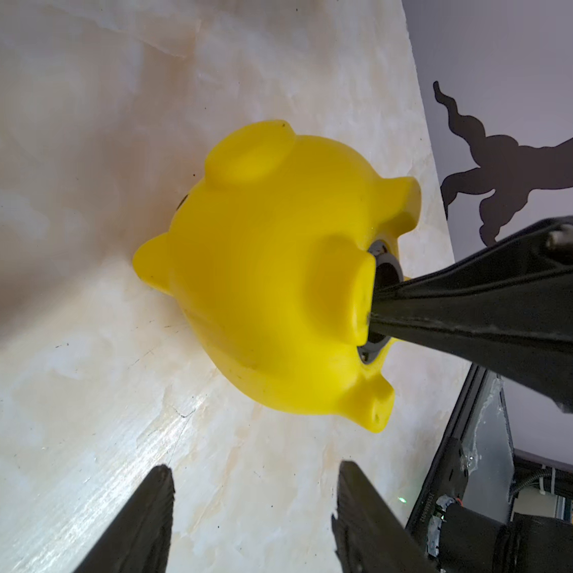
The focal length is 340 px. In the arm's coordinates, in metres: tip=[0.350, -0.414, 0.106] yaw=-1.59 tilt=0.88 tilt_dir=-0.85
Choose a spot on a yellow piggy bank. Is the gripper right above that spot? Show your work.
Yellow piggy bank: at (272, 254)
Spot straight below the gripper: (125, 416)
Offset right in the image ≈ 0.008 m
Offset up in the image ≈ 0.061 m
Image right, in the arm's axes = (cos(yaw), sin(yaw)) = (cos(-1.59), sin(-1.59)) = (-0.019, -1.000)
Image up, in the arm's axes = (-sin(yaw), cos(yaw)) = (1.000, -0.019)
Move = offset right × image right + offset up × image up = 0.008 × (-0.019, -1.000) + 0.061 × (1.000, -0.019) = (0.061, -0.009) m
Target = tip + move = (0.350, -0.414) + (0.061, -0.009) = (0.411, -0.423) m
Distance to move = √(0.061² + (-0.009)²) = 0.062 m
Lined up (within 0.02 m)? 0.062 ≥ 0.02, so no
